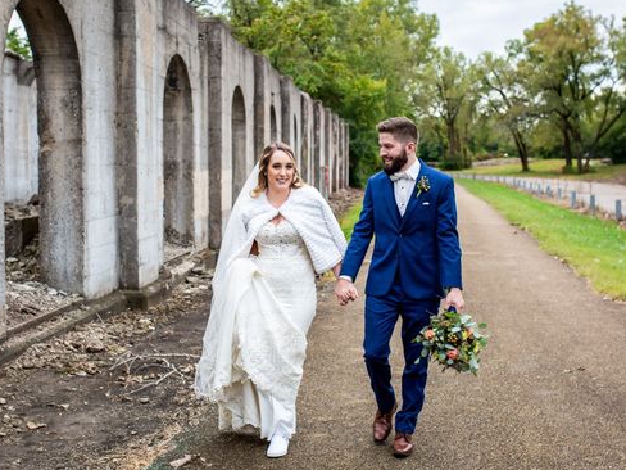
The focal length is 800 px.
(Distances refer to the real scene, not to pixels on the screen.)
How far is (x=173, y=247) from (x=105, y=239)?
3.91 meters

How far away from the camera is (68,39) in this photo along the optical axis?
28.0 ft

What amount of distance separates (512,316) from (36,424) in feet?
18.9

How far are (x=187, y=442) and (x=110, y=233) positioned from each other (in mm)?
4926

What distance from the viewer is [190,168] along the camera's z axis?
1340 cm

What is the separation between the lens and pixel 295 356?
5.13 metres

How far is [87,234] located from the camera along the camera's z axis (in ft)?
29.2

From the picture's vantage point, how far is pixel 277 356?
5.05 meters

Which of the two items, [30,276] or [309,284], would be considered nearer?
[309,284]

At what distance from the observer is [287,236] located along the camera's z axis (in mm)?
5311

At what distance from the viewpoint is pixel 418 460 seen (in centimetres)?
480

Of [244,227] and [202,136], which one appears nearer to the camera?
[244,227]

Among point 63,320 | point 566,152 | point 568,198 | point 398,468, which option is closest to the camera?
point 398,468

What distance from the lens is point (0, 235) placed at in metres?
6.91

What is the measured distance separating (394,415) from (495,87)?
226 ft

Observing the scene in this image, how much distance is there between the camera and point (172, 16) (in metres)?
11.7

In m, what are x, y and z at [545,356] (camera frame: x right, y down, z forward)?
(2.14, 1.12, 7.48)

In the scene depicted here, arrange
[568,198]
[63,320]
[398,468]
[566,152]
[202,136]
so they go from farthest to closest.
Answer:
[566,152] > [568,198] > [202,136] > [63,320] > [398,468]

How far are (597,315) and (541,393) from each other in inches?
149

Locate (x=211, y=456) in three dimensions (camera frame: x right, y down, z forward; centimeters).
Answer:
(-62, 135, 490)

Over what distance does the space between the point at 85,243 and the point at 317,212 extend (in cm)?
426

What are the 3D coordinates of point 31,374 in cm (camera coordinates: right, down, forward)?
(-240, 119, 682)

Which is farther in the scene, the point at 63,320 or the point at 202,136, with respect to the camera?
the point at 202,136
